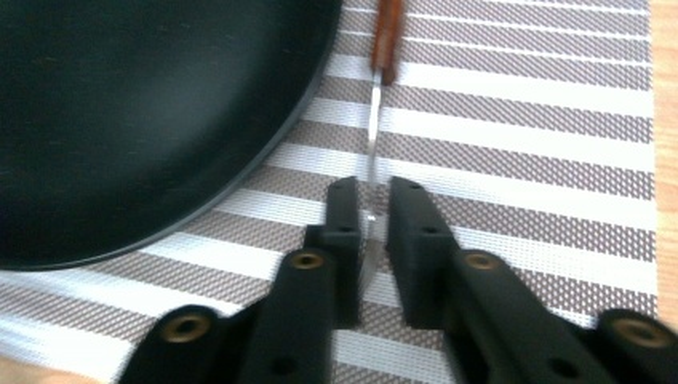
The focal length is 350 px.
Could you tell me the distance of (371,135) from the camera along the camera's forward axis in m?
0.14

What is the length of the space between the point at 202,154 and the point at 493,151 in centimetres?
11.5

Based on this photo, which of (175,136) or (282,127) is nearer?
(282,127)

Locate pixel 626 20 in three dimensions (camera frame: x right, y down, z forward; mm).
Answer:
(122, -73, 146)

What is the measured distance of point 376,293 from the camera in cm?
12.9

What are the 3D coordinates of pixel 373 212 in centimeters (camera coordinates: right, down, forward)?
(1.2, 0.7, 12.4)

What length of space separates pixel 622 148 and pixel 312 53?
4.92 inches

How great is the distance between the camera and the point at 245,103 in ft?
0.46

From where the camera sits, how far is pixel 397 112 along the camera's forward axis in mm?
147

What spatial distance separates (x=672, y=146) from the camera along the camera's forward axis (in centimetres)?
13.2

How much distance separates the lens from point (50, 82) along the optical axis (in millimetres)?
158

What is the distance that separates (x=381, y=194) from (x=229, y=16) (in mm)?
106

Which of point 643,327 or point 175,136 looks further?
point 175,136

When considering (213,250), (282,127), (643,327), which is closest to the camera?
(643,327)

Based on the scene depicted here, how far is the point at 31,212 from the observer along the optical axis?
135 millimetres

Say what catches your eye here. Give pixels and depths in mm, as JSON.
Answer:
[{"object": "wooden-handled utensil", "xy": [387, 31], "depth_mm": 132}, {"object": "black plate", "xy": [144, 120], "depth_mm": 148}, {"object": "striped placemat", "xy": [520, 159], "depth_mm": 137}]

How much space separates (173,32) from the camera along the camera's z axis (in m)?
0.16

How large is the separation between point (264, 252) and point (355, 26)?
0.355 feet
